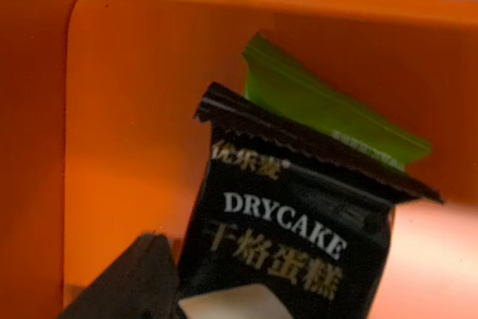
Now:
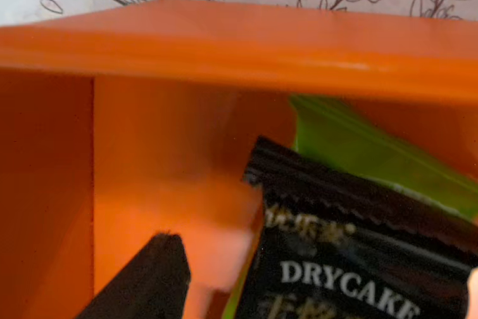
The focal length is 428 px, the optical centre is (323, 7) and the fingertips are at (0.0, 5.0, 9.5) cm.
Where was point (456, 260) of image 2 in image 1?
[379, 195]
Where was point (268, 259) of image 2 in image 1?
[213, 190]
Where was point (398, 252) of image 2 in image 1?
[328, 187]
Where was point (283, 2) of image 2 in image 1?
out of view
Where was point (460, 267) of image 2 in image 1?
[383, 203]
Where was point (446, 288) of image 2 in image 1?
[370, 222]
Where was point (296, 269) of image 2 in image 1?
[238, 200]
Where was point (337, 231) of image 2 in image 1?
[274, 166]
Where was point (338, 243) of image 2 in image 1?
[275, 177]
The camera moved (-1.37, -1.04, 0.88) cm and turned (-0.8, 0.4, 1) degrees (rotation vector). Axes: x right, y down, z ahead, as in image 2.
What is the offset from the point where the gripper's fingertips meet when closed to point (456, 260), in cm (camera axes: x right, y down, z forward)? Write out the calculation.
Match in image 1: (379, 195)
Lens distortion: small
With the camera's turn undone = (379, 195) rotated by (0.8, -0.4, -1) degrees = (379, 187)
Shift in x = 379 - 456 = -77 px
Pixels from centre = 379 - 323 = 56 px
Depth = (focal length · move right - pixels from centre · move ahead) / shift = (428 · (-1.37) - 56 · 0.88) / (-77) = (-586.36 - 49.28) / (-77) = -635.64 / (-77) = 8.3 cm
Right of the camera ≈ 2.5 cm
Down from the camera ≈ 4.6 cm
Offset = (right, down, depth) - fingertips = (2.5, 4.6, 8.3) - (0.0, 5.0, 9.5) = (2.5, -0.4, -1.2) cm
If I closed now, would that point be between the fingertips? maybe
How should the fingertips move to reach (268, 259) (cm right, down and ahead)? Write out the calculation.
Match in image 1: (213, 190)
Lens distortion: small
With the camera's turn undone = (213, 190) rotated by (0.8, -0.4, -1) degrees = (214, 185)
Shift in y = 185 - 259 = -74 px
Pixels from centre = 185 - 7 = 178 px
Depth = (focal length · move down - pixels from centre · move ahead) / shift = (428 · (-1.04) - 178 · 0.88) / (-74) = (-445.12 - 156.64) / (-74) = -601.76 / (-74) = 8.1 cm
Right of the camera ≈ -1.1 cm
Down from the camera ≈ 4.5 cm
Offset = (right, down, depth) - fingertips = (-1.1, 4.5, 8.1) - (0.0, 5.0, 9.5) = (-1.1, -0.5, -1.4) cm
If I closed now, would that point be between the fingertips? maybe
